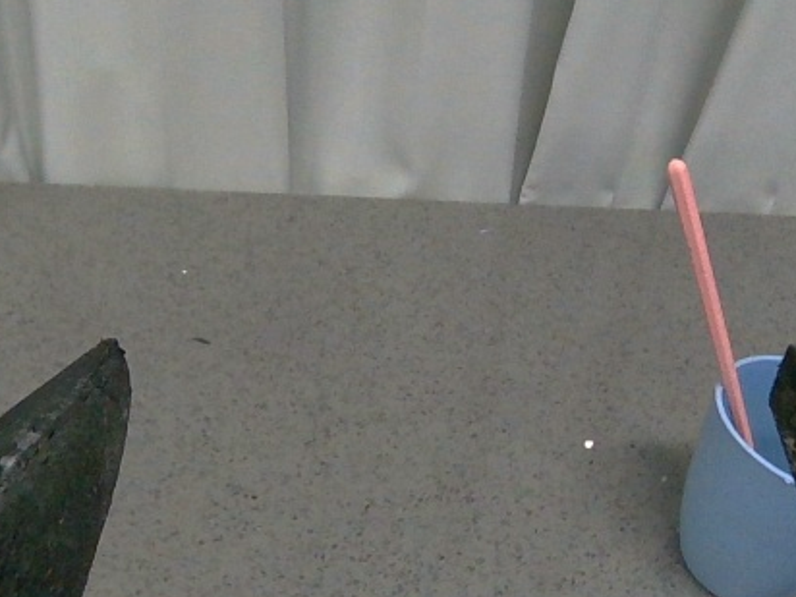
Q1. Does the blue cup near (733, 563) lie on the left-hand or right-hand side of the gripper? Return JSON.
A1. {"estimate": "right"}

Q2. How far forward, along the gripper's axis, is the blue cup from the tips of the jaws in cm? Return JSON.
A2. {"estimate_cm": 15.2}

